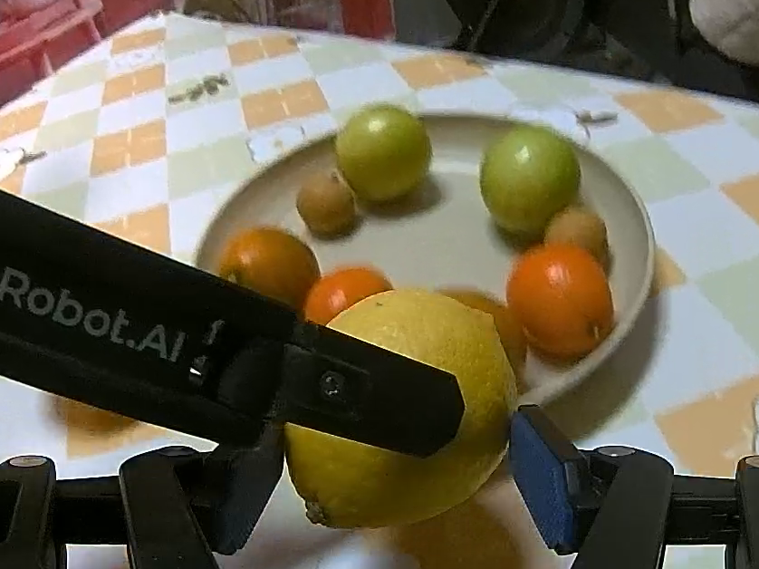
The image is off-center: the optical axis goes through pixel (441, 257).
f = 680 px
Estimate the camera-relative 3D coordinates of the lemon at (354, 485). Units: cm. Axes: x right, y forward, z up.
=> (-0.9, 13.6, -4.6)
